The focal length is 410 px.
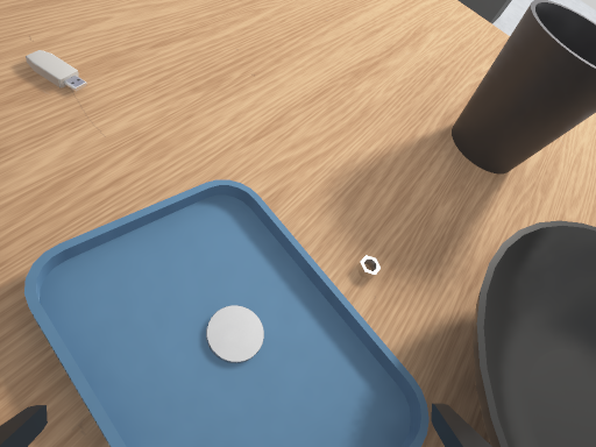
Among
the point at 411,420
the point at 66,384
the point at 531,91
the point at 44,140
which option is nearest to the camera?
the point at 66,384

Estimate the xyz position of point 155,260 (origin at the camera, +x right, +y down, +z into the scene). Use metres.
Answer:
(-0.058, 0.015, 0.166)

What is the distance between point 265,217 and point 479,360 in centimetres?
10.5

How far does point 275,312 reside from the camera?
171mm

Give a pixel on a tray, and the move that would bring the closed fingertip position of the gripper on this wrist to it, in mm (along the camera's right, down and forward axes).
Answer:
(164, 306), offset (-38, -15, 56)

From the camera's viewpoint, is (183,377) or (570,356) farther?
(570,356)

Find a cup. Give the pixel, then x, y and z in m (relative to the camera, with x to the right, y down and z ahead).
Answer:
(531, 90), at (0.134, -0.076, 0.233)

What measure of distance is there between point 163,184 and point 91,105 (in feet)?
0.192

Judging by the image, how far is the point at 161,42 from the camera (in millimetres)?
248

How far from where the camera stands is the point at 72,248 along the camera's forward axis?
152mm

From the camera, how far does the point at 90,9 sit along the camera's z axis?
244 mm

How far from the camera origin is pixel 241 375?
152 mm

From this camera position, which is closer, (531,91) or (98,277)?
(98,277)

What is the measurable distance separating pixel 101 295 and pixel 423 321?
142mm

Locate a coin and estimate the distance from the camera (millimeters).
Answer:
(234, 334), 158 millimeters

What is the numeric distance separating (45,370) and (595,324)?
262mm

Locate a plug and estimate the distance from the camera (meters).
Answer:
(55, 70), 0.201 meters

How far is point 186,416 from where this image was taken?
0.456ft

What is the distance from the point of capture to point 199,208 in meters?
0.187

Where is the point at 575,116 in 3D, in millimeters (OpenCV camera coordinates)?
(162, -62, 237)

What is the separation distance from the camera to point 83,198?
6.87 inches

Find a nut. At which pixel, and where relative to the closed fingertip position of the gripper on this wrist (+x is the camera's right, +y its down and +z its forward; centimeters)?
[371, 264], offset (5.1, -2.6, 10.2)
